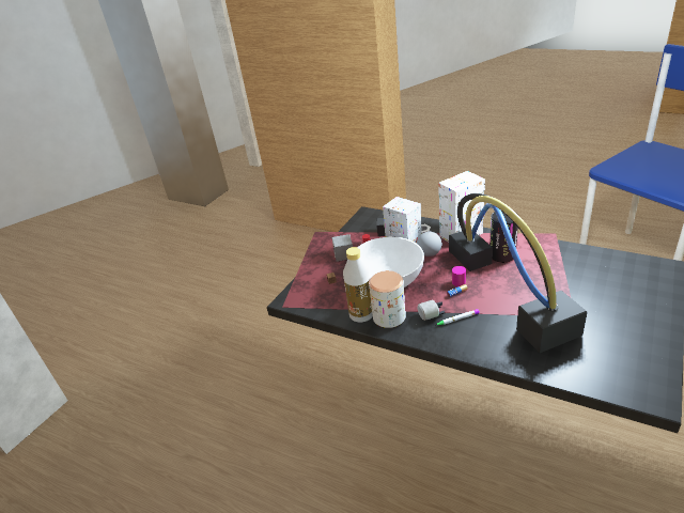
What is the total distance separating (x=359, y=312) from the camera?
3.880 ft

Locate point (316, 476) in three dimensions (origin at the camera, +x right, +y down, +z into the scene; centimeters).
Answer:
(-7.5, 66.9, 162.2)

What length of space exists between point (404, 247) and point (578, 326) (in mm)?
459

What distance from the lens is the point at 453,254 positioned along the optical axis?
53.41 inches

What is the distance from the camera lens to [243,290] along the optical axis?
2.44 meters

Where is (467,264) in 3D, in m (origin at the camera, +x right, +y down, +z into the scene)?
(0.311, 0.020, 1.296)

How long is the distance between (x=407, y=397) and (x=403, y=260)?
2.241 feet

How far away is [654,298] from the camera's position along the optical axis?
1140 millimetres

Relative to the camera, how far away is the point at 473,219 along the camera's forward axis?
138.3cm

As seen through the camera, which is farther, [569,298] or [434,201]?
[434,201]

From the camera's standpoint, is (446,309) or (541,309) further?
(446,309)

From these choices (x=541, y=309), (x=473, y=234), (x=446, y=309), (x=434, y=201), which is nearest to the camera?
(x=541, y=309)

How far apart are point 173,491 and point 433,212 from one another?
5.908 feet

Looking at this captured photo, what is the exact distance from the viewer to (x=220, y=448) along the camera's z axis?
1753 mm

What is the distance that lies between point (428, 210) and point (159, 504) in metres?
1.86

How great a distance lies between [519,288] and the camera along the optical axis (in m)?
1.23

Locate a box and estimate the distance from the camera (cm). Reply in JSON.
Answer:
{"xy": [402, 219], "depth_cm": 131.7}

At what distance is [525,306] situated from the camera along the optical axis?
107.2cm

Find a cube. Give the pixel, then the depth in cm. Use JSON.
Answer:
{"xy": [341, 246], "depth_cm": 137.9}

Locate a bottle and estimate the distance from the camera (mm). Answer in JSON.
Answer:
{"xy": [357, 286], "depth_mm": 1141}
